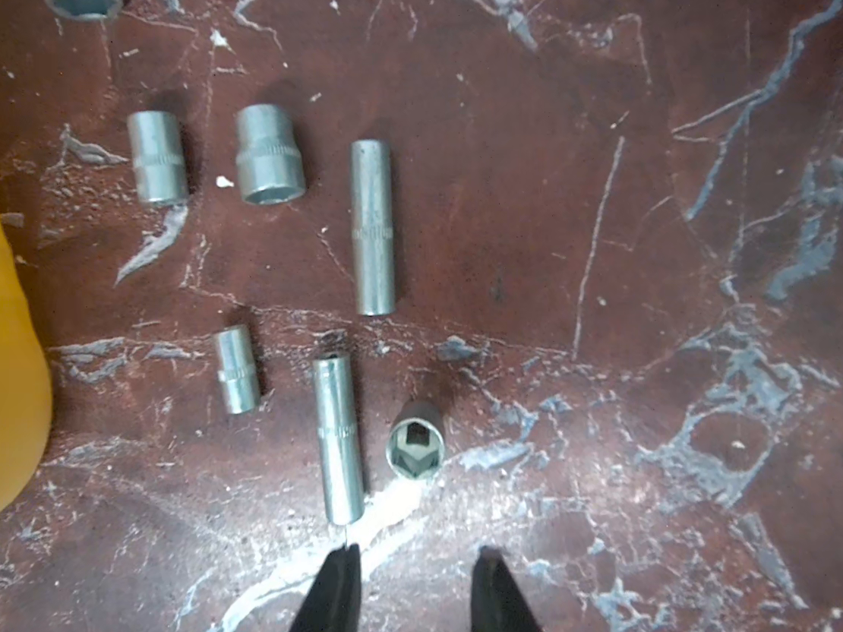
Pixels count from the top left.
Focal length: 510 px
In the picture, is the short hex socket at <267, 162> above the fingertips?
yep
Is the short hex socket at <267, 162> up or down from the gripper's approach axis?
up
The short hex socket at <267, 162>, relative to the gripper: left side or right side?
left
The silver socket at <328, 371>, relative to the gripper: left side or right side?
left
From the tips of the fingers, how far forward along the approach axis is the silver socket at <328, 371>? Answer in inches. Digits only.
2.4
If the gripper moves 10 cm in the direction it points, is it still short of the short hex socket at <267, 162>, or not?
nope
